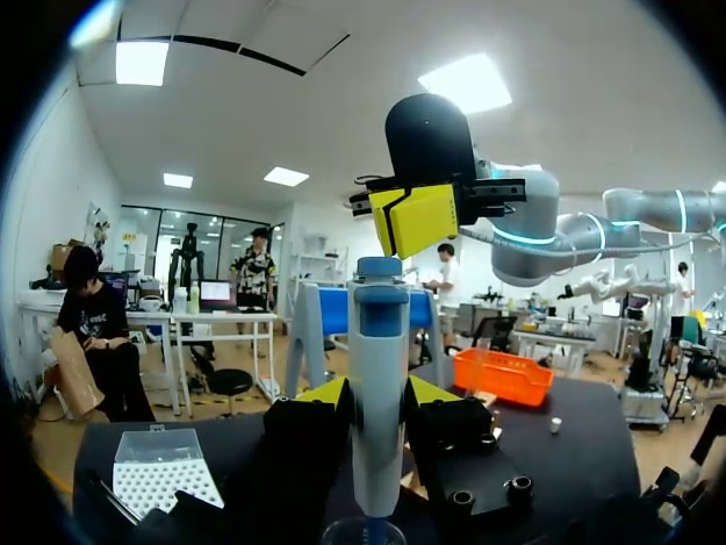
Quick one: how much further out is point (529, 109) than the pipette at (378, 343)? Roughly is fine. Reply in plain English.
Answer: Close to 1350 mm.
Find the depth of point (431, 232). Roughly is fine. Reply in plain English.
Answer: 102 mm, roughly.
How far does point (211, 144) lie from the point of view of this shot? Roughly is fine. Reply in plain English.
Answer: Approximately 2468 mm.
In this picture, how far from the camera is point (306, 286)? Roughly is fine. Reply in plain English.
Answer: Somewhere near 336 mm.
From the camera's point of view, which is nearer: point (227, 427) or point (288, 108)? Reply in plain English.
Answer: Point (227, 427) sits closer.
